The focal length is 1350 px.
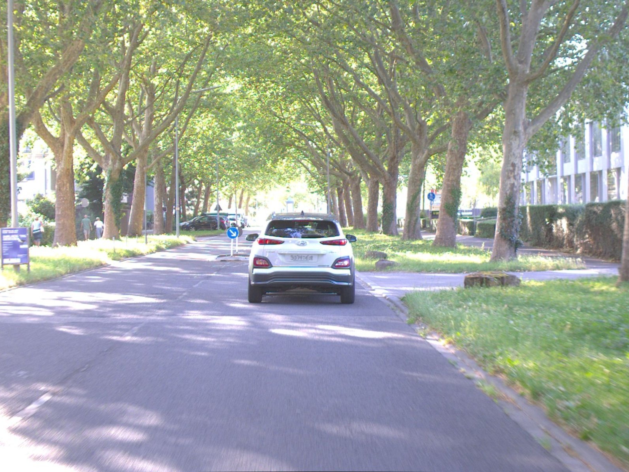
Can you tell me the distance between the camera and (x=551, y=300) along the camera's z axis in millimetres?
21062

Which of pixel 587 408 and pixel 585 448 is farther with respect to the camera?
pixel 587 408

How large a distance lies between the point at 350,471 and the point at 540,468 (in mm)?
1181

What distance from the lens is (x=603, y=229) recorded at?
4830 centimetres

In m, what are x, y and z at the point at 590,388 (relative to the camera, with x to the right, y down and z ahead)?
(2.24, 1.23, 10.92)

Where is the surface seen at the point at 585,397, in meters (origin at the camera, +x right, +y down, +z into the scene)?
(2.09, 1.24, 10.40)

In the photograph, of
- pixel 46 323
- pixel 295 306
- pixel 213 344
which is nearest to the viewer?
pixel 213 344

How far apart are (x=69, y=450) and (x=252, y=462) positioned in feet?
4.11

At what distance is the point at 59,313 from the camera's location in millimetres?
20643

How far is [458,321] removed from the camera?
1757 cm

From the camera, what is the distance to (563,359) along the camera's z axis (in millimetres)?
12786

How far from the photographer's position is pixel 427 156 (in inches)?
2675

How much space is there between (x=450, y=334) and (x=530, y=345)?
294 cm

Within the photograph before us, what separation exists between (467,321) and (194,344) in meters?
3.73

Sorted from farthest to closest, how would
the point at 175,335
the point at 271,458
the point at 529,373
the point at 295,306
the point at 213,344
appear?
the point at 295,306, the point at 175,335, the point at 213,344, the point at 529,373, the point at 271,458

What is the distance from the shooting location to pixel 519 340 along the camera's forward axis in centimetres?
1447

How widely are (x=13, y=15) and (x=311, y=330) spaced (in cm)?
2228

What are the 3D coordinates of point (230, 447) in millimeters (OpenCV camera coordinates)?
(-546, 1361, 8748)

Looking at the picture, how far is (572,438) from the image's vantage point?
30.4 ft

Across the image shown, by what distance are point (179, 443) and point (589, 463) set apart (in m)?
2.68

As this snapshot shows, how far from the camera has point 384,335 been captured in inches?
677

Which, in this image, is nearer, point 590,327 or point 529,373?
point 529,373
